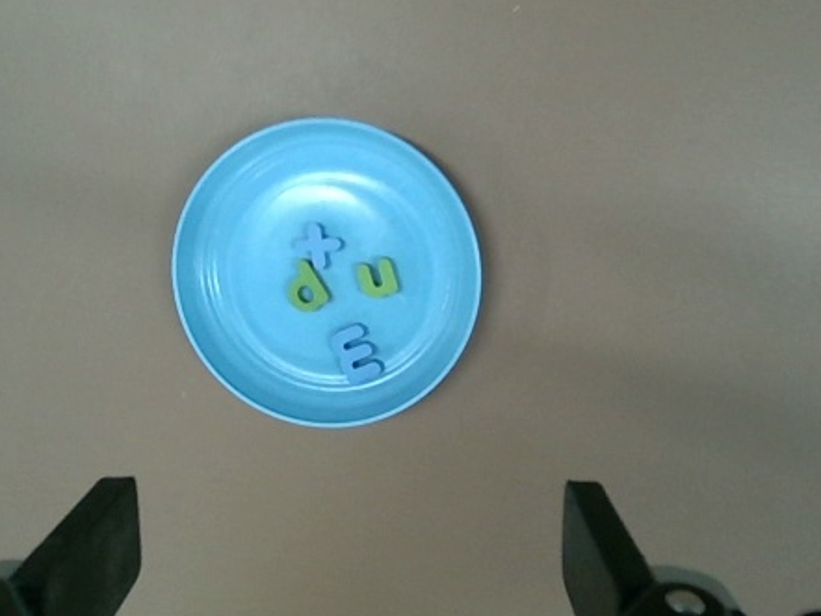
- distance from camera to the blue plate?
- Around 0.472 m.
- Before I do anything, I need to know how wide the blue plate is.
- Around 0.198 m.
